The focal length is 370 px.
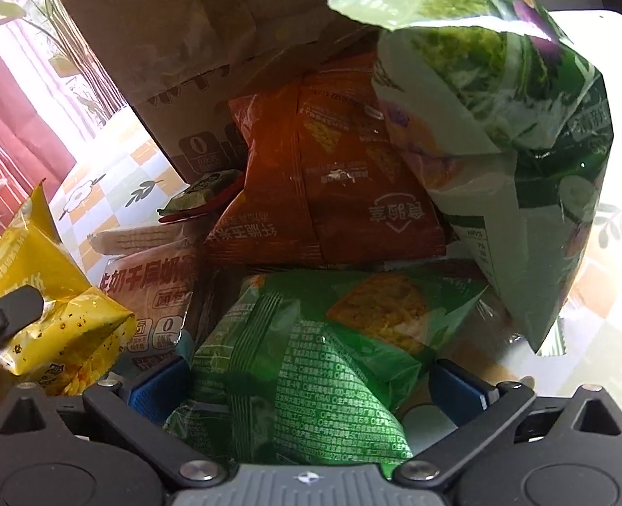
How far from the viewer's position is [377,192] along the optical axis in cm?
17.3

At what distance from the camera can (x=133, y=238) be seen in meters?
0.26

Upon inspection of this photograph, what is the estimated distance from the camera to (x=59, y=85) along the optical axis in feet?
1.71

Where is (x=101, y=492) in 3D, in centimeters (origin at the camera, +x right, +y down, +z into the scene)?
(-3.3, 3.7, 4.3)

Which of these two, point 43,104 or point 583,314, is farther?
point 43,104

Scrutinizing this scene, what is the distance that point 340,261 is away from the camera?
0.19 m

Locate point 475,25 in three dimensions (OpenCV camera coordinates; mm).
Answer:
(40, -55, 72)

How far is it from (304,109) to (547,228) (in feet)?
0.41

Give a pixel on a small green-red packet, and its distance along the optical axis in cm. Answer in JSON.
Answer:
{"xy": [201, 193], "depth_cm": 26.5}

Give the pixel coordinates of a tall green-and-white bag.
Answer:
(501, 140)

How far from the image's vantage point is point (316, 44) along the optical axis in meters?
0.21

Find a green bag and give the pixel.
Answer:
(311, 366)

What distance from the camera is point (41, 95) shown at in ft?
1.58

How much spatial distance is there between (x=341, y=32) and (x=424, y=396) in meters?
0.21

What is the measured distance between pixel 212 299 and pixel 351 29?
0.18 metres

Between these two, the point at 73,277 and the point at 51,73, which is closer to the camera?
the point at 73,277

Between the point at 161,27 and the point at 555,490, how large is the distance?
28.6 cm

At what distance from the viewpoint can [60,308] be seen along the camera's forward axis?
0.520ft

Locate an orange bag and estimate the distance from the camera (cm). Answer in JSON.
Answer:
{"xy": [336, 170], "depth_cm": 17.3}

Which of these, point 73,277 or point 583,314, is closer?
point 583,314

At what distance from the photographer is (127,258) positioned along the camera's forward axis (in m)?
0.23
